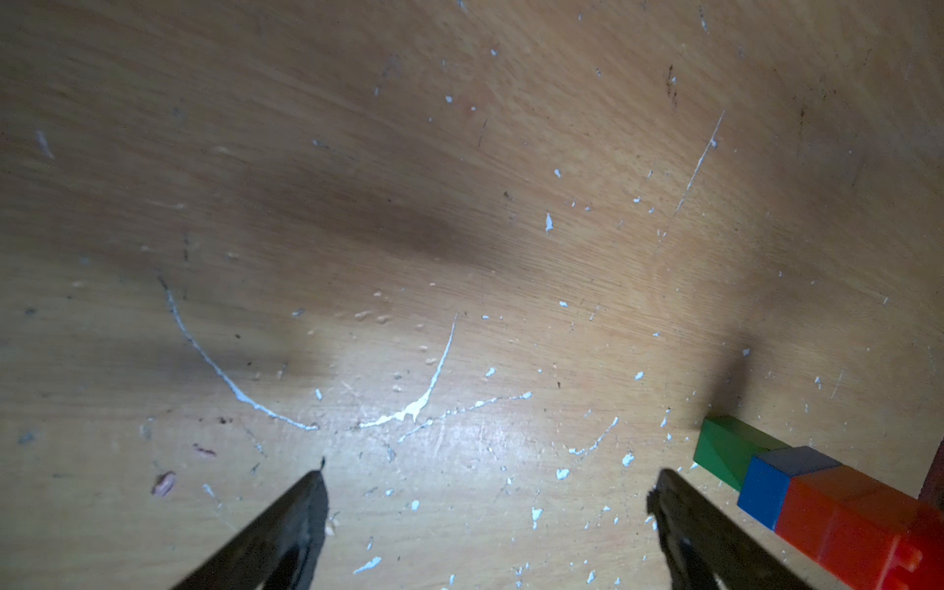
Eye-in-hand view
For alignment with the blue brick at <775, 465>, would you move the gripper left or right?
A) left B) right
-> B
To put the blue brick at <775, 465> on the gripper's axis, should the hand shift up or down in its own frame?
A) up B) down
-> B
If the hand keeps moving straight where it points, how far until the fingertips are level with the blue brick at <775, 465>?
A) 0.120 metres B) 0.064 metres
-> B
